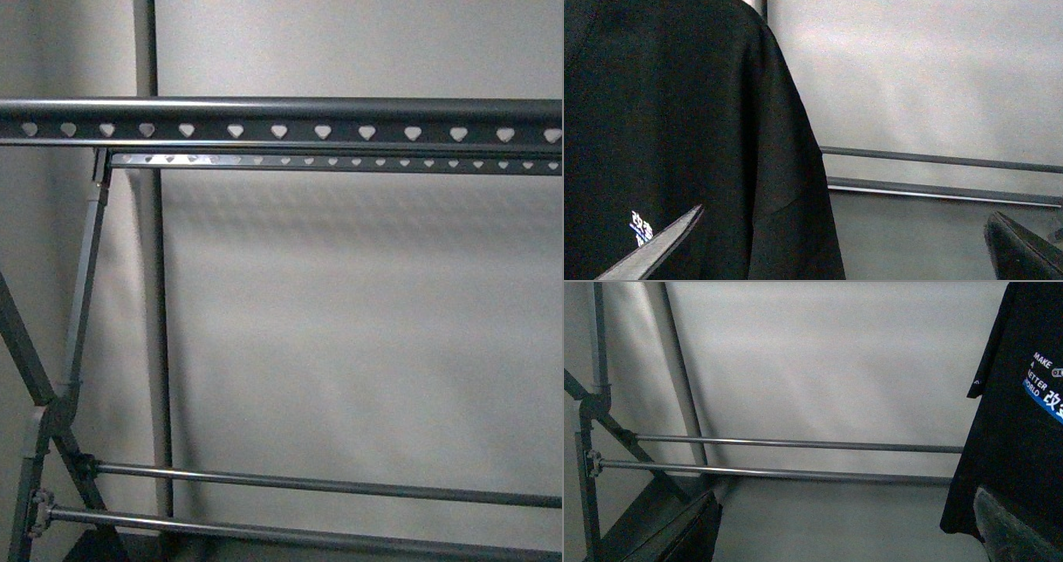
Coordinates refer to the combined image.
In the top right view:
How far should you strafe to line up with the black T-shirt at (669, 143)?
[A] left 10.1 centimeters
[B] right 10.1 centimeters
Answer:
[A] left 10.1 centimeters
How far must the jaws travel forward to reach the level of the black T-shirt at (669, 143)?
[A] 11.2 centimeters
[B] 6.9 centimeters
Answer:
[A] 11.2 centimeters
